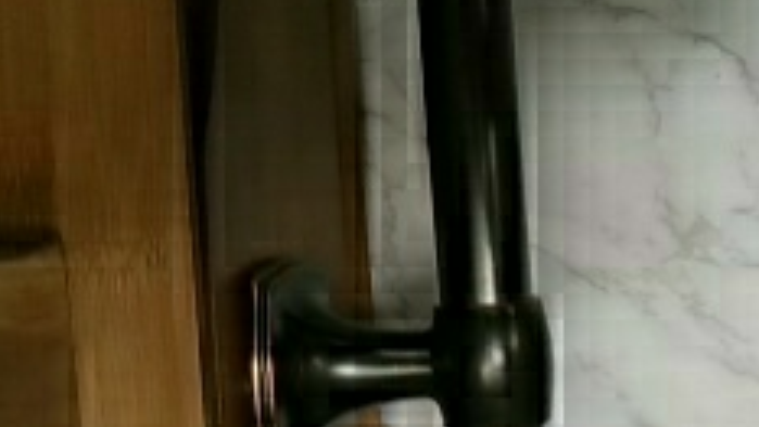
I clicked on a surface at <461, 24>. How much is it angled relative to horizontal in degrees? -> 2
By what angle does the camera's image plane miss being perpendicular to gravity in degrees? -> 15
